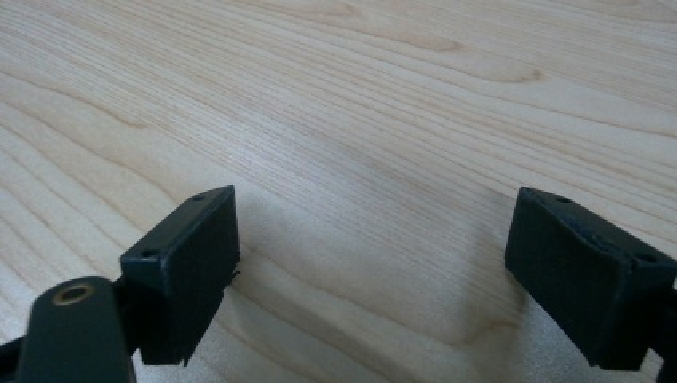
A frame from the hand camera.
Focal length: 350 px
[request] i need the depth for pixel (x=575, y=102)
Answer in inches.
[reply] I'd say 5.1 in.
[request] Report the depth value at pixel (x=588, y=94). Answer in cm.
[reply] It's roughly 13.0 cm from the lens.
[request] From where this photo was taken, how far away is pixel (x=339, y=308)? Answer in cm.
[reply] The camera is 9.7 cm from pixel (x=339, y=308).
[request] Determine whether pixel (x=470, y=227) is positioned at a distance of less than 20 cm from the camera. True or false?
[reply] True.
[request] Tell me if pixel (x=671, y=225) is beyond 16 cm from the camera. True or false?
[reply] False.
